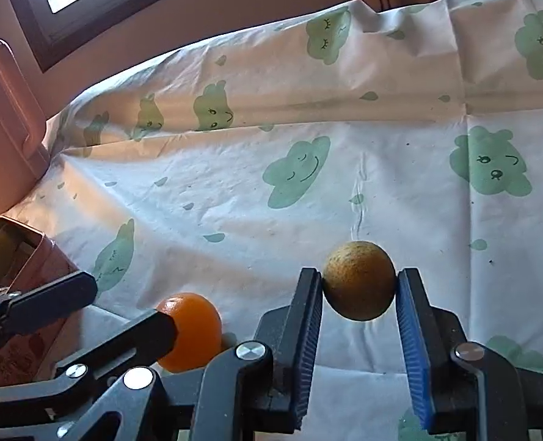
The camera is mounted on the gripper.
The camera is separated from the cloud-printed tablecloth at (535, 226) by 5.7 in.
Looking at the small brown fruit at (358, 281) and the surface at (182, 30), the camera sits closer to the small brown fruit at (358, 281).
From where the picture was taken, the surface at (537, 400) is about 2.2 in away.
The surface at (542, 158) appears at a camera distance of 6.8 in.
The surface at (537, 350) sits 4.3 in from the camera.
